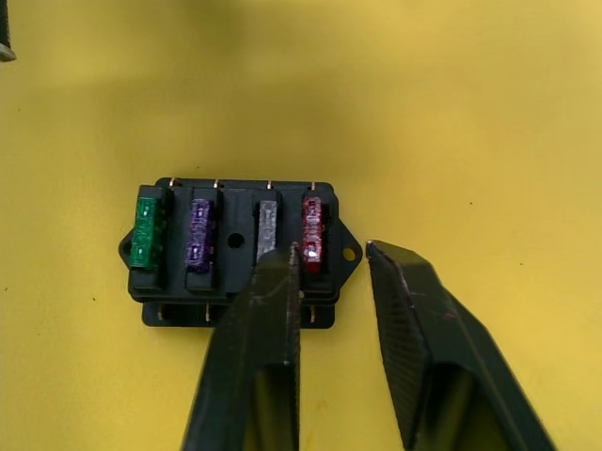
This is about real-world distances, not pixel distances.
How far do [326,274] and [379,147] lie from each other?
5.7cm

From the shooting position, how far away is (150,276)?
0.107 metres

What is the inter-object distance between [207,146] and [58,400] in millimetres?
95

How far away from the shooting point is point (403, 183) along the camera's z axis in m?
0.137

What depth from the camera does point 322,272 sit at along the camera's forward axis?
110mm

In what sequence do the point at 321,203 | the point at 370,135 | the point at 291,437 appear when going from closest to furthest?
1. the point at 291,437
2. the point at 321,203
3. the point at 370,135

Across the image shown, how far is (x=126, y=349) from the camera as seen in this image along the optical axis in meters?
0.117

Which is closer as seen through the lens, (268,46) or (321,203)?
(321,203)

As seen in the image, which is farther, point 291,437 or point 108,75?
point 108,75

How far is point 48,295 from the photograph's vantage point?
4.68 inches

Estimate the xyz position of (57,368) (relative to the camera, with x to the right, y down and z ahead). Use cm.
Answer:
(-7.7, 4.6, 11.4)

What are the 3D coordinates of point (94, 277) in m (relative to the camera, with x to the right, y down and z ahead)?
(-0.069, 0.018, 0.121)

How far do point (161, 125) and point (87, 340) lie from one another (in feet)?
0.256

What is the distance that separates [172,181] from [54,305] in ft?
0.182

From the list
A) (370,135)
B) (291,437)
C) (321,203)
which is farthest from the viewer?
(370,135)

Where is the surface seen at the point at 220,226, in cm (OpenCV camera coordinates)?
(-2.5, 0.1, 11.5)

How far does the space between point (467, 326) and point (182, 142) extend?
0.368 feet

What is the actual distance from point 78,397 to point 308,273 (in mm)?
81

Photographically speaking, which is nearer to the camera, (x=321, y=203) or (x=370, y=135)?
(x=321, y=203)

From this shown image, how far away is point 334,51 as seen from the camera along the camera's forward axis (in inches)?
5.89

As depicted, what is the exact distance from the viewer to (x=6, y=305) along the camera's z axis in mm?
117

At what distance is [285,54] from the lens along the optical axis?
14.8 centimetres

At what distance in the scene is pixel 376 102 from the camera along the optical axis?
0.145 meters
